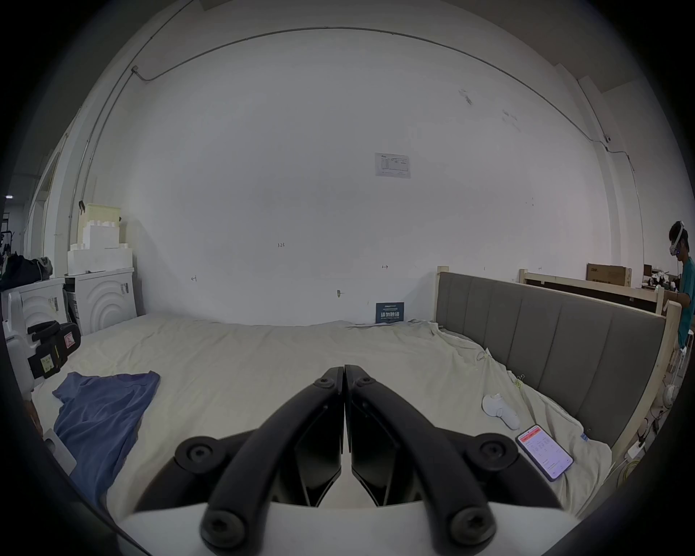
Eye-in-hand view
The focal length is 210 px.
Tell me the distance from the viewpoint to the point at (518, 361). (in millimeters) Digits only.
464
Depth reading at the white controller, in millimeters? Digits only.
350
